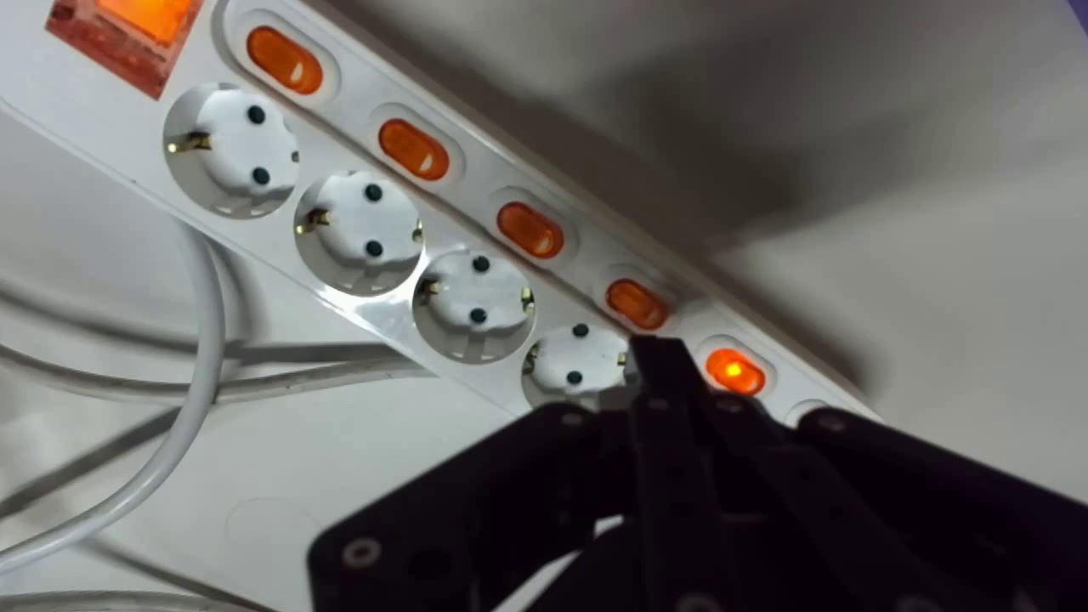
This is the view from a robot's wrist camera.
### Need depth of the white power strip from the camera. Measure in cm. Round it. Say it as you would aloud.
twenty centimetres

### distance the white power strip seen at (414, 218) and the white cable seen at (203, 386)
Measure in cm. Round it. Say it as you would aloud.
ten centimetres

